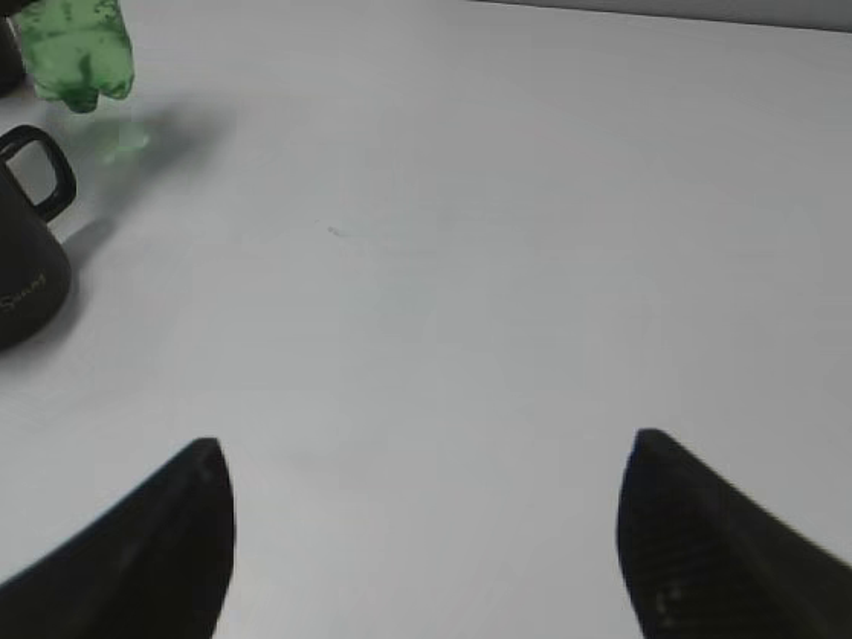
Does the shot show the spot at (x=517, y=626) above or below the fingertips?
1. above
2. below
2.
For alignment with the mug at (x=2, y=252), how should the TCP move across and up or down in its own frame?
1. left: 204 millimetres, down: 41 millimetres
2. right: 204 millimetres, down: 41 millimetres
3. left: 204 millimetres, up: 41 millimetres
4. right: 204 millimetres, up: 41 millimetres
1.
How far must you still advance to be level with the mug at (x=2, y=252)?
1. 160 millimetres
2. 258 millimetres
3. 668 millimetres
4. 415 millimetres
2.
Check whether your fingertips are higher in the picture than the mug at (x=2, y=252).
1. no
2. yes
1.
